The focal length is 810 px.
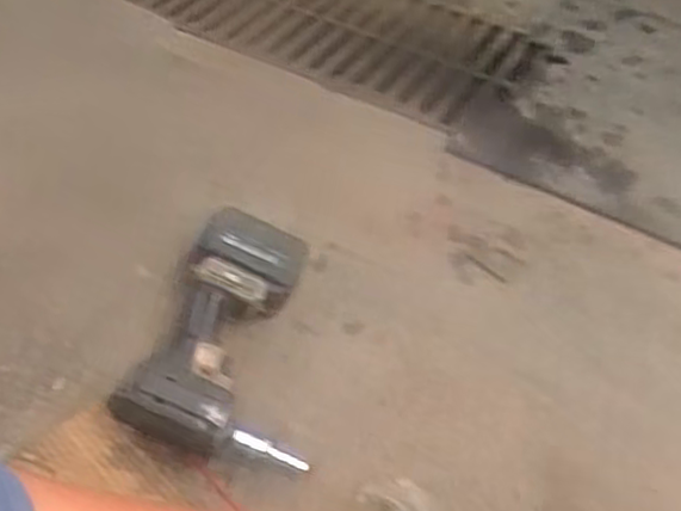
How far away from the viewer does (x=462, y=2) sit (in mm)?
1584

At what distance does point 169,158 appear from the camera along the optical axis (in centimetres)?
117.5

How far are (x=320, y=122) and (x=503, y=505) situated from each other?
69.8 cm

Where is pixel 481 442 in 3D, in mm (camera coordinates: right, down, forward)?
(151, 201, 884)

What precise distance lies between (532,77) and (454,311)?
0.562 metres

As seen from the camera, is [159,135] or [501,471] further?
[159,135]

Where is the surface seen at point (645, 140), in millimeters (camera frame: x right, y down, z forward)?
(471, -178, 1264)

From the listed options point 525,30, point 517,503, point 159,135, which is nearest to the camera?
point 517,503

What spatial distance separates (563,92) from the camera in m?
1.318

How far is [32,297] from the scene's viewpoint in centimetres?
94.2

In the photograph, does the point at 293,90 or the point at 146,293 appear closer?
the point at 146,293

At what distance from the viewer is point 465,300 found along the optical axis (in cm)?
101.8

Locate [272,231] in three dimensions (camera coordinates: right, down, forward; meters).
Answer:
(-0.082, -0.029, 0.974)

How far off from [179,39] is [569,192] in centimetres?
72.8

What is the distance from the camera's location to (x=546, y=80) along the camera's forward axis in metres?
1.333

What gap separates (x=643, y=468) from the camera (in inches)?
33.62

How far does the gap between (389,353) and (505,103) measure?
1.990ft

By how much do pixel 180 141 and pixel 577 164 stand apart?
0.584 metres

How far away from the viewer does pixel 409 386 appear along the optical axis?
925mm

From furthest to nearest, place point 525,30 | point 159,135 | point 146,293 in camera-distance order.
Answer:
1. point 525,30
2. point 159,135
3. point 146,293

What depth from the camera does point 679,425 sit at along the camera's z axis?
0.891m

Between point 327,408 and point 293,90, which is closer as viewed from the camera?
point 327,408

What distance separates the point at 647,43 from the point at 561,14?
0.550ft
